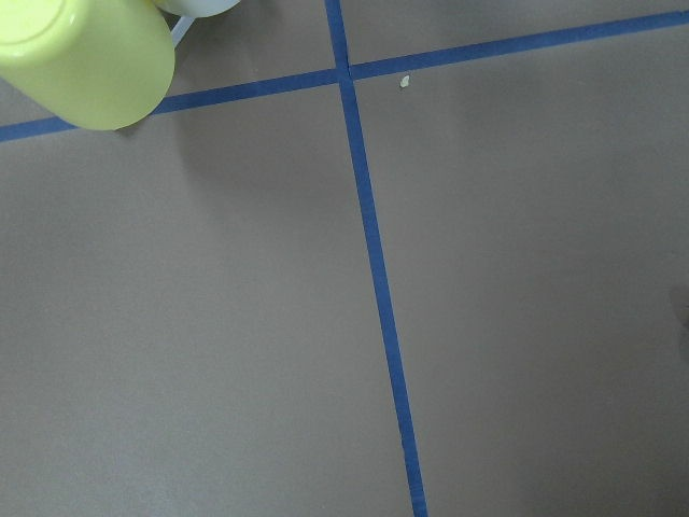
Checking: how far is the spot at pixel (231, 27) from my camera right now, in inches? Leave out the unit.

12.8

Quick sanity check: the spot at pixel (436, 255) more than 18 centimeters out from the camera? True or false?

True

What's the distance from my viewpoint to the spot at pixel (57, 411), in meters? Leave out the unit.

0.341

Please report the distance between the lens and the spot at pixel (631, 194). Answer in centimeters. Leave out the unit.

34.4

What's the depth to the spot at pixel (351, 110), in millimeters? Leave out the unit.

333

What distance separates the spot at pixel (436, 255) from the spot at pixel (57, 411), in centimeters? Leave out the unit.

28.0

